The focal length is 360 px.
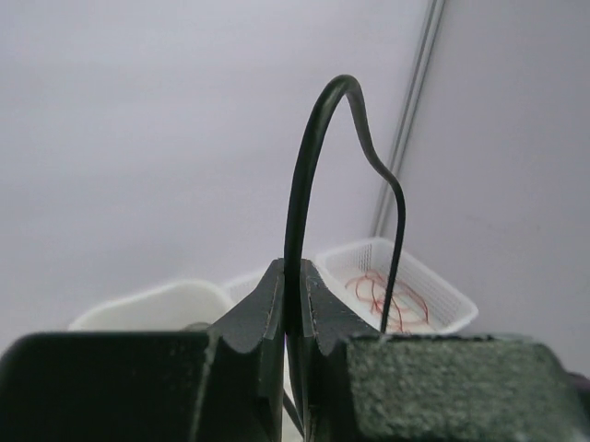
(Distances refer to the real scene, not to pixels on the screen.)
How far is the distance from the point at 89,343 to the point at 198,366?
0.035ft

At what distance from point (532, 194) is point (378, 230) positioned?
0.43 metres

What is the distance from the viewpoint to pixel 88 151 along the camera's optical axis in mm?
537

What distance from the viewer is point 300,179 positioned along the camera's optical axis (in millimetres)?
119

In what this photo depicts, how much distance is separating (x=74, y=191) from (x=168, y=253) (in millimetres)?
209

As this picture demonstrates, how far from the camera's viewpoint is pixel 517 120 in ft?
2.34

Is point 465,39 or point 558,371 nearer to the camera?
point 558,371

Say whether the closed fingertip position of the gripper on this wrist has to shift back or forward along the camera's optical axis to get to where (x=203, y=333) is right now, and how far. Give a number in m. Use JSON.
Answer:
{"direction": "back", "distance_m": 0.113}

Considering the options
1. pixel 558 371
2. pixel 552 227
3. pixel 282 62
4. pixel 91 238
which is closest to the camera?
pixel 558 371

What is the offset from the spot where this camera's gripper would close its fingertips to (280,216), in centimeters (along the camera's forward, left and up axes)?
(68.2, 3.6, 4.0)

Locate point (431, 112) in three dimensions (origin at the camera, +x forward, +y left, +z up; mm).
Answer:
(862, -323, 273)

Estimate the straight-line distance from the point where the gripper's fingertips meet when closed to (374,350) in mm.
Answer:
117

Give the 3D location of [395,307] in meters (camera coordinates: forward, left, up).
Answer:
(0.950, -0.260, -0.212)

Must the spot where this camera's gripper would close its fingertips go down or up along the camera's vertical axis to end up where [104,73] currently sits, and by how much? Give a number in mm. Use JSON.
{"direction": "up", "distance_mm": 232}

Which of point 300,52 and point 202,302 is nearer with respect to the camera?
point 300,52

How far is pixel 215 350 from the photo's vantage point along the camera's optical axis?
0.126 ft

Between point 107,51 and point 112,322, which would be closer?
point 107,51

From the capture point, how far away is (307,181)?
119mm

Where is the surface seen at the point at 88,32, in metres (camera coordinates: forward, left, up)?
(0.469, 0.273, 0.254)

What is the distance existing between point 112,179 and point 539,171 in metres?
0.78

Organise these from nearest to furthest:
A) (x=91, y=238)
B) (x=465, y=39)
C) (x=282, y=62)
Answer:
1. (x=91, y=238)
2. (x=282, y=62)
3. (x=465, y=39)

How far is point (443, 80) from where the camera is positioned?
82.1cm

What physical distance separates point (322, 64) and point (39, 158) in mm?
505

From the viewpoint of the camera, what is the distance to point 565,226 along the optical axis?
68.4 centimetres

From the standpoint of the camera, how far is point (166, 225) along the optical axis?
672mm

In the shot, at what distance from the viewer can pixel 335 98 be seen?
123mm

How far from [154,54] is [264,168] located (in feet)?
0.95
